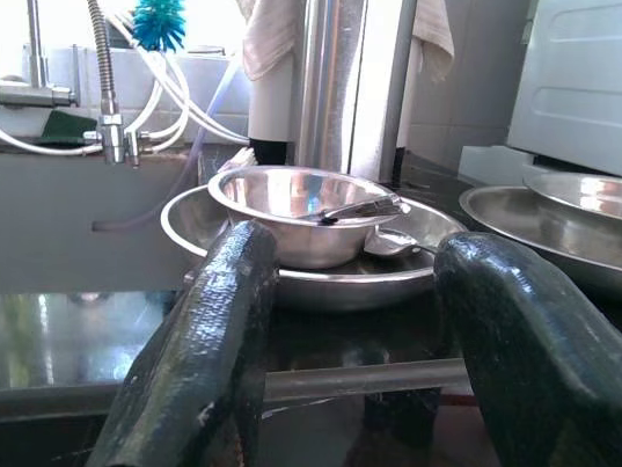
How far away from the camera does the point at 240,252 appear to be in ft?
0.267

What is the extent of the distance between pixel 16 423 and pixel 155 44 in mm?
433

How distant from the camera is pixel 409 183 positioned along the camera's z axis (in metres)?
0.550

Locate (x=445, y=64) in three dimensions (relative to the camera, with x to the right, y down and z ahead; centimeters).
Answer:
(17.1, -21.6, 60.1)

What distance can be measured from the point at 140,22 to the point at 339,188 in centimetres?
31.9

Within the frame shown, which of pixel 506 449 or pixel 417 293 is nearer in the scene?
pixel 506 449

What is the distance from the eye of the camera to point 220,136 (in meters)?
0.606

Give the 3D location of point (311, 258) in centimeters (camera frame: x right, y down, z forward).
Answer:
(0.0, 1.5, 28.1)

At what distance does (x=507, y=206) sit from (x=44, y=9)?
0.599 meters

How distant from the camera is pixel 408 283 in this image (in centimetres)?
23.8

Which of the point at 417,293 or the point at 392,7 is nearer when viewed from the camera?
the point at 417,293

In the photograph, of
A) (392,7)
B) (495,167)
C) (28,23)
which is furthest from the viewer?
(495,167)

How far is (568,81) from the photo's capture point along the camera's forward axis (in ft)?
1.822

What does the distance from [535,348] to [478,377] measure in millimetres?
18

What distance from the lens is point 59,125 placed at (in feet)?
2.018

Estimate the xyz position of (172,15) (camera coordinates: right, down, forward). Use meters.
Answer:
(-0.150, -0.235, 0.496)

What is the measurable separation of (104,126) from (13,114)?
7.94 inches

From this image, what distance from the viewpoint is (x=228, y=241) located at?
0.086 metres

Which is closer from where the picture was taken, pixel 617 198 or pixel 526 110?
pixel 617 198

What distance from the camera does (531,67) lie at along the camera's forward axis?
2.008ft

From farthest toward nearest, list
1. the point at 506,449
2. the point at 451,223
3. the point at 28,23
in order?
the point at 28,23 → the point at 451,223 → the point at 506,449

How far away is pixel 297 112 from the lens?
0.493m
